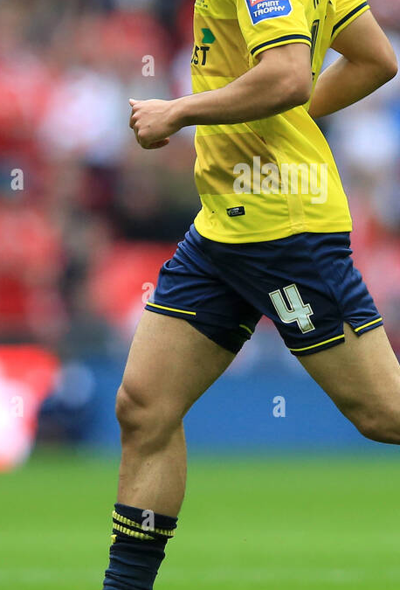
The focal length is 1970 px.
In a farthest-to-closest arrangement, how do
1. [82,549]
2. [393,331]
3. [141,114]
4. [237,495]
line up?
[393,331] → [237,495] → [82,549] → [141,114]

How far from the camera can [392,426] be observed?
580cm

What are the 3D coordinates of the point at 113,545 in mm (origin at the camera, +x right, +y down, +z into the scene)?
(-267, 771, 6115)

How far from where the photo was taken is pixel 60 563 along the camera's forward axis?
30.4 feet

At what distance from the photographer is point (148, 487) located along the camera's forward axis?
19.8 ft

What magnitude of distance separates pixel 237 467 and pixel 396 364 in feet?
27.1

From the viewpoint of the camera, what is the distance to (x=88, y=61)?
16.5 metres

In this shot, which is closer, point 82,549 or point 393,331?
point 82,549

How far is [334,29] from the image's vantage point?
628 centimetres

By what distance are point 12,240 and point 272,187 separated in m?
9.78

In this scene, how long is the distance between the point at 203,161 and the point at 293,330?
0.62m

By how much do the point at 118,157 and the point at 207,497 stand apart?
464cm

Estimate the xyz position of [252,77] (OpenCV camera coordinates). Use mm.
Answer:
(149, -617, 5573)

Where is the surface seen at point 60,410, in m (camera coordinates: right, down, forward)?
(-1.05, 0.87, 14.97)

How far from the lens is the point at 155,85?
16085 millimetres

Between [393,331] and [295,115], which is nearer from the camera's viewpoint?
[295,115]

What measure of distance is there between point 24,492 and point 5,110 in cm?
449

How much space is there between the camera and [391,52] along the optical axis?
645 cm

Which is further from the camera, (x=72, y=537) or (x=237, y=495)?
(x=237, y=495)

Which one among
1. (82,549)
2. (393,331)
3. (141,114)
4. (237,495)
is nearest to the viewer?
(141,114)

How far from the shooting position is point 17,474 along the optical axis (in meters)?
14.2

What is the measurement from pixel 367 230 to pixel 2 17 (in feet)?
13.2

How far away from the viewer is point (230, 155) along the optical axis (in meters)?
5.97
